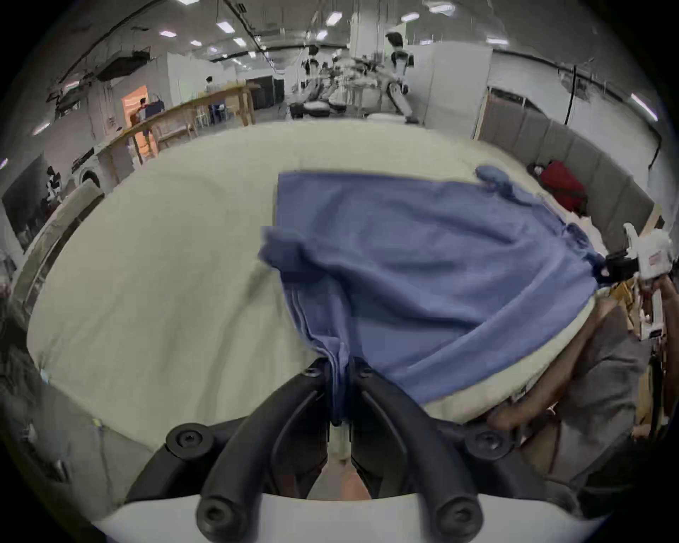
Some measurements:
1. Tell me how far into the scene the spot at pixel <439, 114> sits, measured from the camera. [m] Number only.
2.180
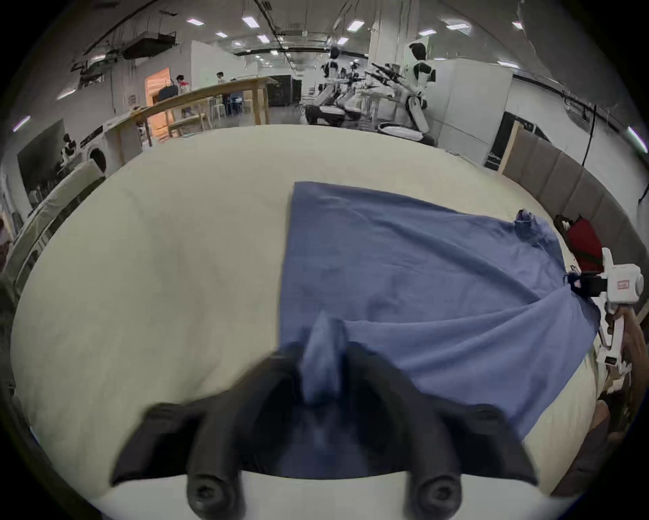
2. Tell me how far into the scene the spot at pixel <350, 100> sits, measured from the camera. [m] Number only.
3.414
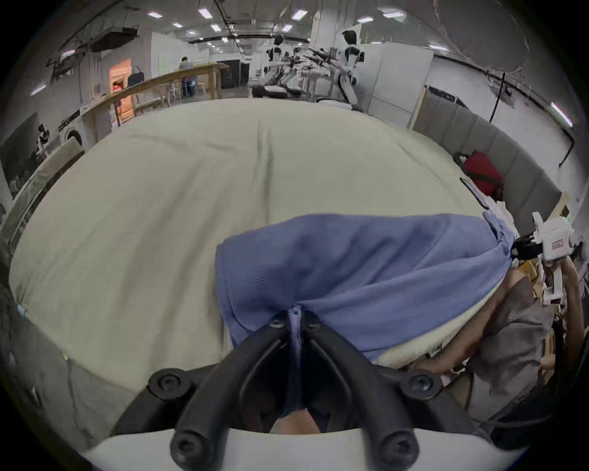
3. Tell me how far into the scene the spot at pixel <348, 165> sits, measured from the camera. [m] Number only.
0.275
